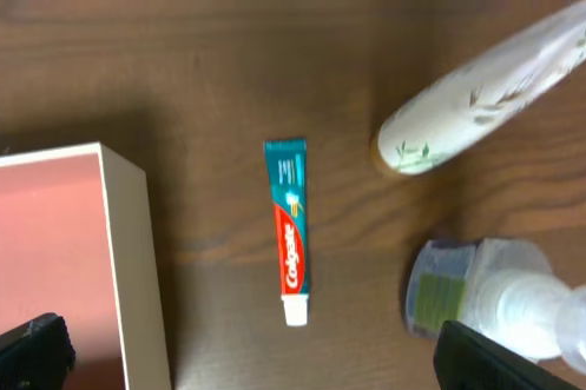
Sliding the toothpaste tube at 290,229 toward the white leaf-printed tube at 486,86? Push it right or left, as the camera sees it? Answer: Right
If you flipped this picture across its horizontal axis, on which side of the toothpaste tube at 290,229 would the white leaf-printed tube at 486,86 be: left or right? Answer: Right
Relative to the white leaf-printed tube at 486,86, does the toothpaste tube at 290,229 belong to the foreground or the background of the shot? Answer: The background
